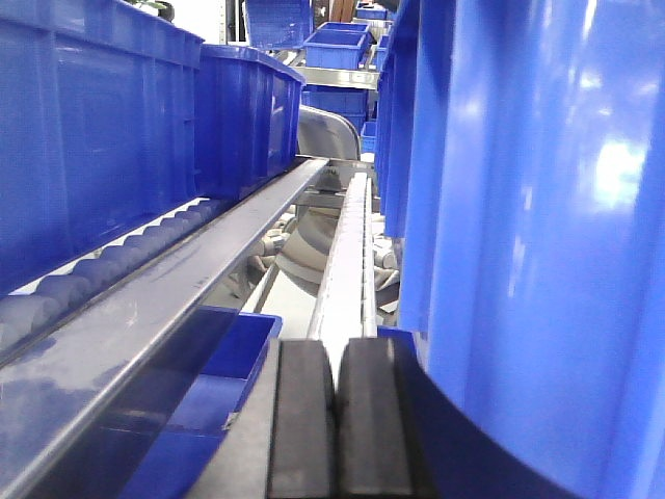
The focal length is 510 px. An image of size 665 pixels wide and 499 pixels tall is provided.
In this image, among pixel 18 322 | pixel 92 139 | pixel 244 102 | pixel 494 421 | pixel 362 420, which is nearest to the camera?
pixel 362 420

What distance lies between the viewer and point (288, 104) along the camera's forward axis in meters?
0.795

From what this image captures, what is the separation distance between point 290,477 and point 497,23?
16.5 cm

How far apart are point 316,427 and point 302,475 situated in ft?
0.033

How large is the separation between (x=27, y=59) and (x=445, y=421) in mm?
282

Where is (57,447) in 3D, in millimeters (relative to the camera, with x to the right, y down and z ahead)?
(-87, 68, 164)

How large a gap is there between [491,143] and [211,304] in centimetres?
17.9

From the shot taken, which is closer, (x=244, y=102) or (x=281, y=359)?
(x=281, y=359)

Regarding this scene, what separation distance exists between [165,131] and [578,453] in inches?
15.94

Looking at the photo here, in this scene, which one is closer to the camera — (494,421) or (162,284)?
(494,421)

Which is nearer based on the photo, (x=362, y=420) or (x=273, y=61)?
(x=362, y=420)

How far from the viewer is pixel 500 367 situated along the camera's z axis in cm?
19.0

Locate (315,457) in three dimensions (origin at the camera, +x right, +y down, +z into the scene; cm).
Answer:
(-0.2, 3.3, 7.5)

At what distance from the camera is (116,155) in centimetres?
38.1

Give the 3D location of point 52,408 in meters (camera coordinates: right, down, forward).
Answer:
(-0.096, 0.061, 0.179)

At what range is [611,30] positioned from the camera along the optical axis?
0.466 ft

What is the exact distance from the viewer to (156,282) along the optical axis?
29.5 cm

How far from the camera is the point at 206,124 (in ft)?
1.916

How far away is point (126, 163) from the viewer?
39.8 cm

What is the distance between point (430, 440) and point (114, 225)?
35.5cm

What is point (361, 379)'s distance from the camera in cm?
9.3

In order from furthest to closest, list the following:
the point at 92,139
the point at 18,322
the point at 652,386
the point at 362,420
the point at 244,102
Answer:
the point at 244,102 > the point at 92,139 > the point at 18,322 > the point at 652,386 > the point at 362,420

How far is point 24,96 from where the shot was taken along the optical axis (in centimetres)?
27.1
